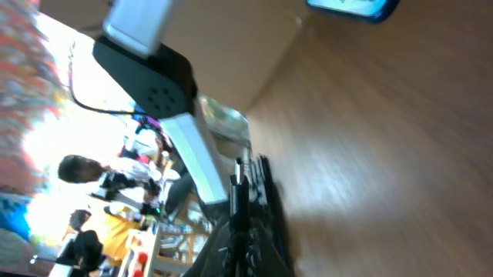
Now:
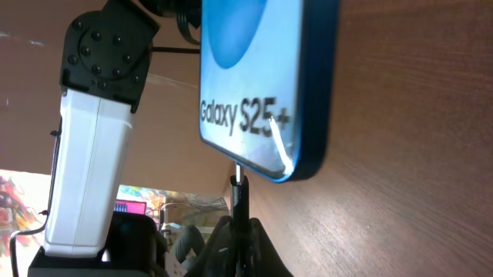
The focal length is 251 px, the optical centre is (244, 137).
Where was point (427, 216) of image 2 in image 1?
[456, 130]
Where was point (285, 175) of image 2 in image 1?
moved
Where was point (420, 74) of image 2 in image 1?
out of view
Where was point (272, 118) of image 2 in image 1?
out of view
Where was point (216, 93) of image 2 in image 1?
out of view
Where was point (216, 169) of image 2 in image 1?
[247, 85]
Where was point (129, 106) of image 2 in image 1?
moved
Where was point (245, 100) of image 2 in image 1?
out of view
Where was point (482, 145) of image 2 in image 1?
out of view
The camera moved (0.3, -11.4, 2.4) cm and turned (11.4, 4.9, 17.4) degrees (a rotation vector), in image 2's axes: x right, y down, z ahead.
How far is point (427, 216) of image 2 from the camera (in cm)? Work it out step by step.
Match in image 1: (456, 130)
Lens distortion: small
Corrected for the turn = (456, 130) rotated by (-11.4, -4.9, -17.4) degrees = (417, 122)
Disparity in y = 122 − 216 = -94 px
Pixels from centre = 122 − 137 = -15 px
Depth = (focal length × move down − pixels from centre × move ahead) ÷ disparity = (251 × (-11.4) − (-15) × 2.4) ÷ (-94) = (-2861.4 − (-36)) ÷ (-94) = -2825.4 ÷ (-94) = 30.1 cm
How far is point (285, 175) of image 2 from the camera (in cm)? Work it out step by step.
Match in image 1: it moved, so can't triangulate
Depth ≈ 5.1 cm
